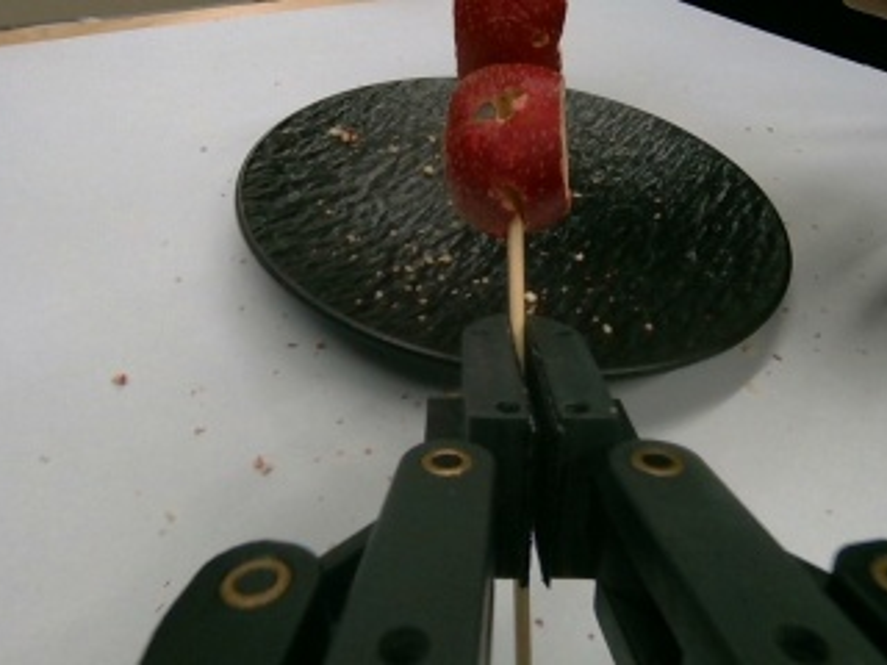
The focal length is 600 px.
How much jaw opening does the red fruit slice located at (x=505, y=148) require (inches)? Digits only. 0.8
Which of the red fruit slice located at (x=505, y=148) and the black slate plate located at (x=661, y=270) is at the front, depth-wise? red fruit slice
